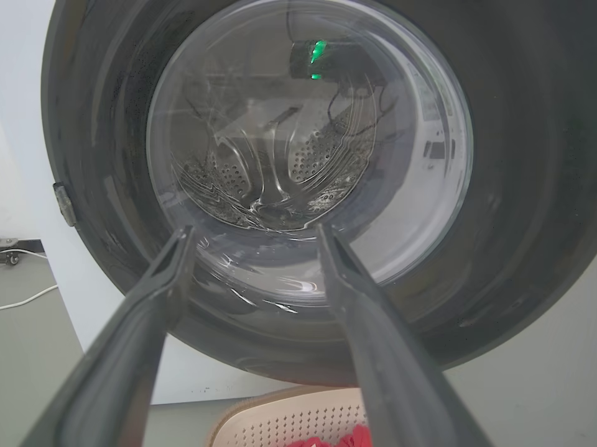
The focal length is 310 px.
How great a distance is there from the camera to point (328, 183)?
0.447m

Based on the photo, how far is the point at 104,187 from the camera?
313 mm

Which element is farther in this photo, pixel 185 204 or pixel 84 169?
pixel 185 204

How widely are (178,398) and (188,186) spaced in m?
0.404

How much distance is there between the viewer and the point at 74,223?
1.033 feet

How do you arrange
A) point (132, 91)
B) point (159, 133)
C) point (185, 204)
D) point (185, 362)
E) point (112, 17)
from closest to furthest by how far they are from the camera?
point (112, 17), point (132, 91), point (159, 133), point (185, 204), point (185, 362)

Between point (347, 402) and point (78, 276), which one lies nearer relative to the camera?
point (78, 276)

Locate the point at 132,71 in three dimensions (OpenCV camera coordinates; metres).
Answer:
(-0.162, -0.149, 0.277)

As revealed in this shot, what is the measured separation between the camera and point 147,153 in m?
0.332

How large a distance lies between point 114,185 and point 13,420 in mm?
572

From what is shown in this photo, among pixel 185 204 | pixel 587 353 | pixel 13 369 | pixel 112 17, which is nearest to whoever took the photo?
pixel 112 17

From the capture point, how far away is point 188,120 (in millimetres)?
352

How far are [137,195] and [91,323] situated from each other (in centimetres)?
23.2

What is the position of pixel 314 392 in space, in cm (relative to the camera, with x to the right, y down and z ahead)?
(2.3, 25.4, 47.0)

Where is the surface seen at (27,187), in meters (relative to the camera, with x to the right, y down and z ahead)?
(-0.311, -0.041, 0.313)

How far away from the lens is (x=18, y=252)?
0.925 m

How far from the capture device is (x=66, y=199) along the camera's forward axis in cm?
29.9

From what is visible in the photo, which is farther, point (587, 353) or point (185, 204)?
point (587, 353)

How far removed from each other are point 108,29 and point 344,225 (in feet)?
1.181

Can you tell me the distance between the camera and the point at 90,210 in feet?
1.028

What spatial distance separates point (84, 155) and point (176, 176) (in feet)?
0.349

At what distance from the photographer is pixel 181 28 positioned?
27.7cm

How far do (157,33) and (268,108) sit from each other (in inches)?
5.94
